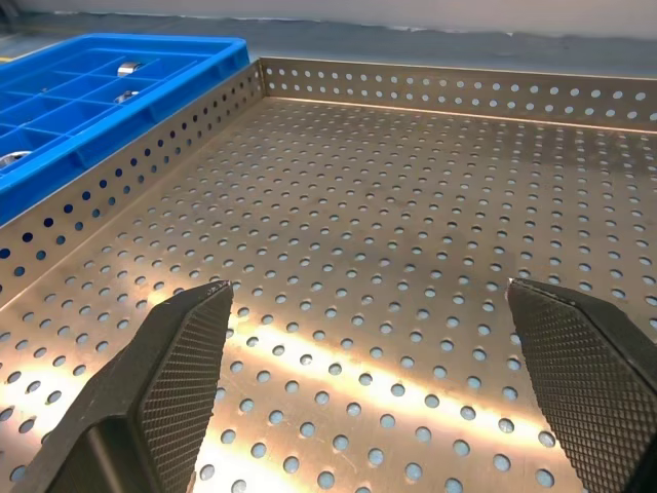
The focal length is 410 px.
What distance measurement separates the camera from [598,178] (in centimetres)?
31.9

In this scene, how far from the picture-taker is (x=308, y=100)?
1.577 feet

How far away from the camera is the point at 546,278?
25.0cm

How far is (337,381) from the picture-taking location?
0.211m

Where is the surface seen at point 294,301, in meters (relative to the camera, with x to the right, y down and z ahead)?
(-0.017, 0.035, 0.254)

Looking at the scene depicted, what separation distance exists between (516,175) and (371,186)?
12.0cm

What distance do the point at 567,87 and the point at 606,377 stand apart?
38.9cm

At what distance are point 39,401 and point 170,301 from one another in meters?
0.196

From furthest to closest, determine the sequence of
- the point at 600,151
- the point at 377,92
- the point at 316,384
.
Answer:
the point at 377,92, the point at 600,151, the point at 316,384

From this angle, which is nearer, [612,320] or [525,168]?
[612,320]

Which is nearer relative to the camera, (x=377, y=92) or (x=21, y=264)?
(x=21, y=264)

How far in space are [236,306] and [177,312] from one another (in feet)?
0.595

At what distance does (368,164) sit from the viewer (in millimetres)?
364

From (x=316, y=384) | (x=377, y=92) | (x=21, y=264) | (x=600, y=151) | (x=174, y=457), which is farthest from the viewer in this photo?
(x=377, y=92)

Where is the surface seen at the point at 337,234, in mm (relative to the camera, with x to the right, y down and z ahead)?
(12, -8, 297)

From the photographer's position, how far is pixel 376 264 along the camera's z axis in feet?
0.892

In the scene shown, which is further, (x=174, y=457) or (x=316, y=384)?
(x=316, y=384)

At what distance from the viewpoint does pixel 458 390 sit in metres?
0.203

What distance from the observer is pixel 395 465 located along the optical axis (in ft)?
0.589

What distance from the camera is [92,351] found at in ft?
0.785

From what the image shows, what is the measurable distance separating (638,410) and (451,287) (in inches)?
7.66

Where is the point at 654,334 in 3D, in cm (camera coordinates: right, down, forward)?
(17.9, 4.8, 21.6)

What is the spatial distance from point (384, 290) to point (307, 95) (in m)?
0.308
